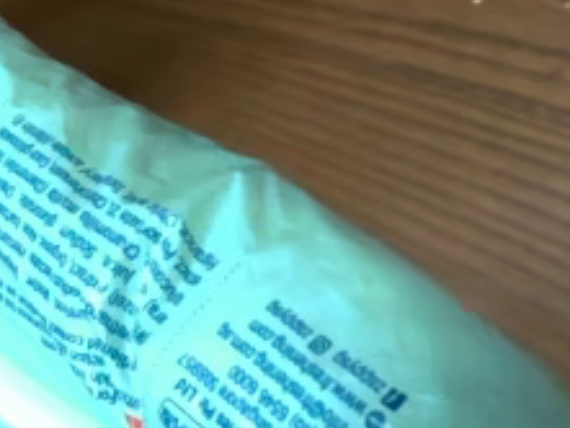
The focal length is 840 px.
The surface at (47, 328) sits 0.095 meters from the camera.
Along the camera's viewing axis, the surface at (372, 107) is 0.363 meters out.
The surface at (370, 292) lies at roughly 0.083 meters from the camera.
